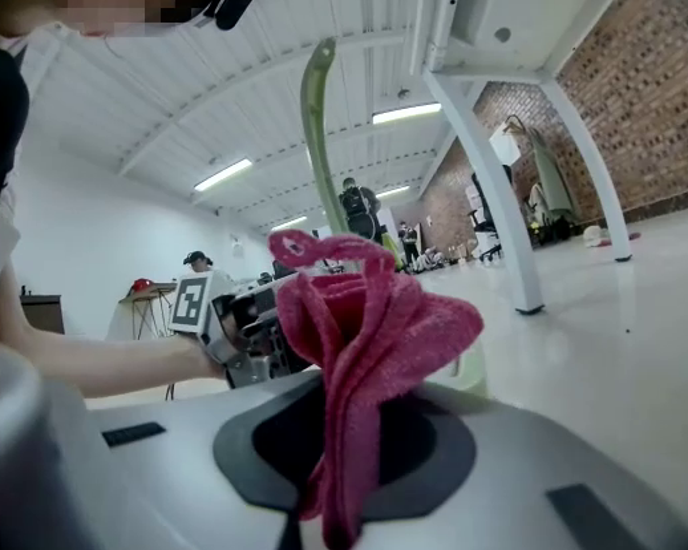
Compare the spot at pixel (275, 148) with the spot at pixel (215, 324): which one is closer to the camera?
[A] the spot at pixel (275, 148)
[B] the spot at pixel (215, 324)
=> [B] the spot at pixel (215, 324)
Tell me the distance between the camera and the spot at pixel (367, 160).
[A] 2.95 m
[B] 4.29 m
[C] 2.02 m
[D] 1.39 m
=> [B] 4.29 m
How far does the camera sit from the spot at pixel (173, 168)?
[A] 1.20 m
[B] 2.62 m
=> [B] 2.62 m
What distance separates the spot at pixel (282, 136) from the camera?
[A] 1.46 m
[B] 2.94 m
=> [B] 2.94 m
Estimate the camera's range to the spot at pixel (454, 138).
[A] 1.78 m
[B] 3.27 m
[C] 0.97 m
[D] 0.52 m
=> [B] 3.27 m
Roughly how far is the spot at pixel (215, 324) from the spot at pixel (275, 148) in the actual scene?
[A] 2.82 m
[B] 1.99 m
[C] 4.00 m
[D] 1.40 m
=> [C] 4.00 m
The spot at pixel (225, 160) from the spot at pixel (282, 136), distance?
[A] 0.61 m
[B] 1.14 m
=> [B] 1.14 m
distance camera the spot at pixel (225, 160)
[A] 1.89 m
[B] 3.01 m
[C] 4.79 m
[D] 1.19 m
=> [B] 3.01 m
